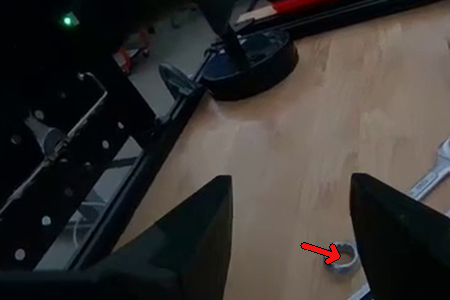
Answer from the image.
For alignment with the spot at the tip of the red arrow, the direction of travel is right.
